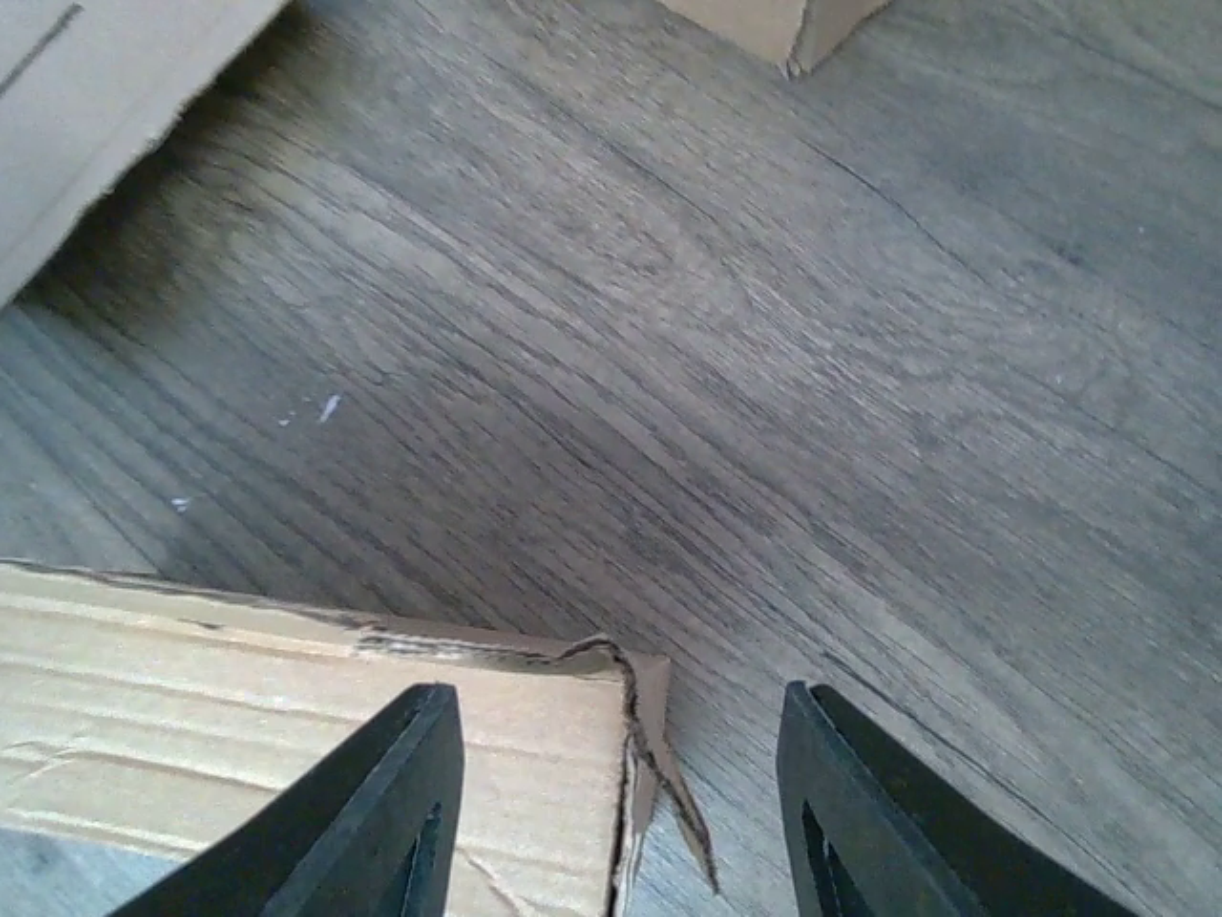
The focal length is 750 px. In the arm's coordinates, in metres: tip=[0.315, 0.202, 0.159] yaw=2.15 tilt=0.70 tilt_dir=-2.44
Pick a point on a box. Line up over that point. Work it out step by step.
Box: at (167, 707)
Where the gripper would land: (645, 702)
Error right in the image ≈ -0.103 m
Error up in the image ≈ -0.003 m
Image right, in the arm's axes = (cos(yaw), sin(yaw)) = (cos(2.15), sin(2.15)) = (-0.547, 0.837)
Image up, in the arm's axes = (-sin(yaw), cos(yaw)) = (-0.837, -0.547)
Move = error right * image right + error up * image up = -0.103 * (-0.547, 0.837) + (-0.003) * (-0.837, -0.547) = (0.059, -0.085) m
Goal = tip + move = (0.315, 0.202) + (0.059, -0.085) = (0.374, 0.117) m
Distance to move = sqrt(0.059^2 + (-0.085)^2) = 0.103 m
Lined up to begin with (within 0.02 m)? 0.103 >= 0.02, so no
